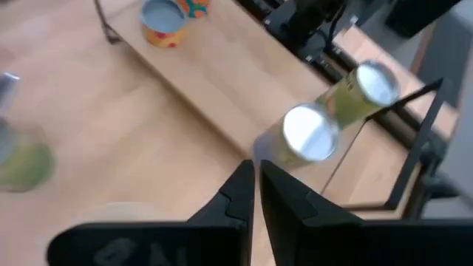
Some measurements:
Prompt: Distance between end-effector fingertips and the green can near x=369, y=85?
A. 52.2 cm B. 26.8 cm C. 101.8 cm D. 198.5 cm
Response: B

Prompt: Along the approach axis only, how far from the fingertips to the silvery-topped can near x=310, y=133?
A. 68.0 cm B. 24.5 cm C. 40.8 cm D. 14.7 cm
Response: D

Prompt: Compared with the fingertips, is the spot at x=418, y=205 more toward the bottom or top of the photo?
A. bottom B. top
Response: A

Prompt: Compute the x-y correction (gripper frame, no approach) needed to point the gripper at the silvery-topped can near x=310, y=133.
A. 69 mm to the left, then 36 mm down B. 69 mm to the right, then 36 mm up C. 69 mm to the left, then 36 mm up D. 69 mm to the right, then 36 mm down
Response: D

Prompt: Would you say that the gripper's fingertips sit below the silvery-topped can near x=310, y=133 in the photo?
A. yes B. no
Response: A

